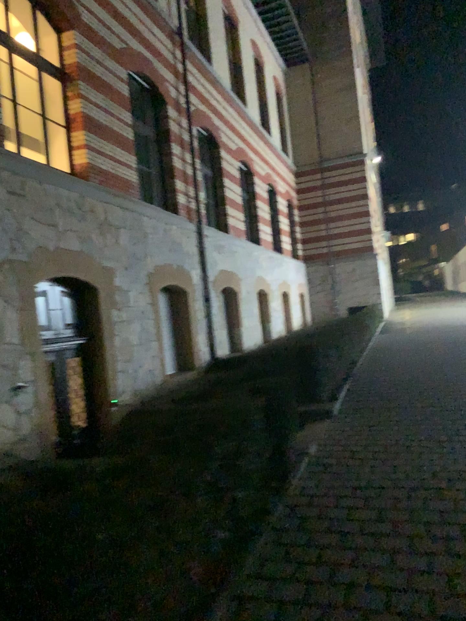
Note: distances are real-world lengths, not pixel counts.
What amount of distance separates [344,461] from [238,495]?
1.79 m

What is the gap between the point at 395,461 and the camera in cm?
449

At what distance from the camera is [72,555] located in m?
1.81

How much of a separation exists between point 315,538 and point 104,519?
5.25 ft

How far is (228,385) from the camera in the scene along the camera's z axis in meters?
4.47

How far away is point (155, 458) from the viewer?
8.49ft

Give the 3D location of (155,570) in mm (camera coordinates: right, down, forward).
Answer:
(-345, 1199, 2328)

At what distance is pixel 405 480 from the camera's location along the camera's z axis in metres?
4.02

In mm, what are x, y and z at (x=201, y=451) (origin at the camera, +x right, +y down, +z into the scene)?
(-174, 842, 2951)

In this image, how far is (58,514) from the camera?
1932 millimetres

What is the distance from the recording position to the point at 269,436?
4.59 metres

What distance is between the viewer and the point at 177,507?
261cm

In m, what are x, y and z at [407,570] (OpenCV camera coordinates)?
(0.94, 1.42, 2.76)

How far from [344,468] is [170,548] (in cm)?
232

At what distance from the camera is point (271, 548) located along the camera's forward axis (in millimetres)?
3111
